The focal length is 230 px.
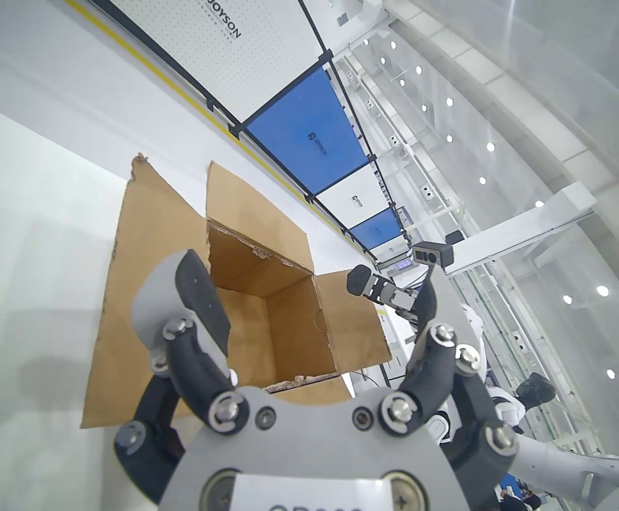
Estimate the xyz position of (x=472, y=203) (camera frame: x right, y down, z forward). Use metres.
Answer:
(3.737, -1.242, 5.405)

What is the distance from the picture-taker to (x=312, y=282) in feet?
1.798

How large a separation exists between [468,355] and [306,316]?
471 millimetres

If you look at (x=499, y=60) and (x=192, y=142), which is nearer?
(x=192, y=142)

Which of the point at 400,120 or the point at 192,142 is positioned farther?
the point at 400,120

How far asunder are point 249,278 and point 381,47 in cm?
810.1

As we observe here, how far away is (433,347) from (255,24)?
2406 millimetres

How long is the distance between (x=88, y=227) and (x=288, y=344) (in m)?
0.426

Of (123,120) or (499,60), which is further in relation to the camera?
(499,60)

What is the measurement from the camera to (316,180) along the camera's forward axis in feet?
10.558

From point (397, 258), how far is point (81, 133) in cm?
594.1

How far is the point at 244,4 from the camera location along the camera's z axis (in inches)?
59.51

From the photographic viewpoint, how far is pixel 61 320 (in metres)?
0.257

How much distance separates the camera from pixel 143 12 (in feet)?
4.570

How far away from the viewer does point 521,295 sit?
16.915ft

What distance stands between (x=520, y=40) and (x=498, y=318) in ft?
18.585

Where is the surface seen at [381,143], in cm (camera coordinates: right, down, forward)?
(171.0, -291.0, 593.7)

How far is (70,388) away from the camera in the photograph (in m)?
0.237

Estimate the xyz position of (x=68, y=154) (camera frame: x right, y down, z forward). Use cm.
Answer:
(-39.2, -16.1, 33.8)

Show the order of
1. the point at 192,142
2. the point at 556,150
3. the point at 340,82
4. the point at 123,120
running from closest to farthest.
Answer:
the point at 123,120 < the point at 192,142 < the point at 340,82 < the point at 556,150

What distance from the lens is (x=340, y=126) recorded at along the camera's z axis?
101.60 inches

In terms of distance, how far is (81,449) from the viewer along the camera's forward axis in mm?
222

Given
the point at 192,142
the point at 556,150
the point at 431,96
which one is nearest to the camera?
the point at 192,142
